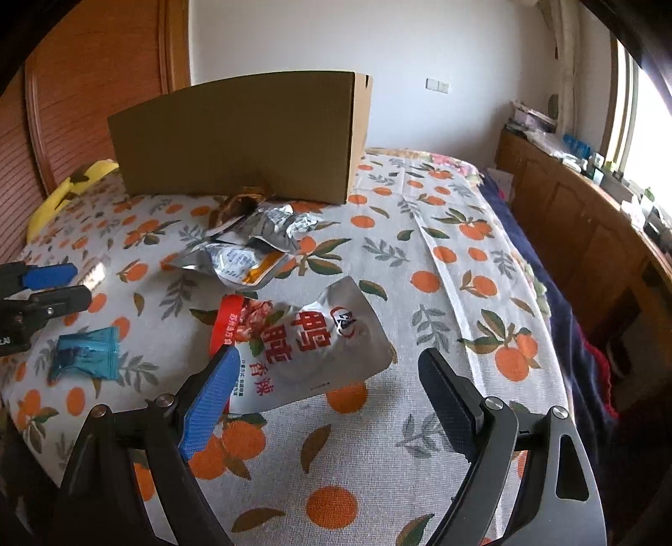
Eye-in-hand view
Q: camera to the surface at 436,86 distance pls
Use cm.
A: Depth: 138.2 cm.
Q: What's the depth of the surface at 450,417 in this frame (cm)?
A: The camera is 7.5 cm from the surface at 450,417.
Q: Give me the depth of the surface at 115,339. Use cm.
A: 12.1 cm from the camera.
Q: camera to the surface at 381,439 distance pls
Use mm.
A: It's 97 mm away.
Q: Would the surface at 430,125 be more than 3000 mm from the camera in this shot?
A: no
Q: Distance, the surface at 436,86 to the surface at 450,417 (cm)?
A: About 208.6 cm, straight-line.
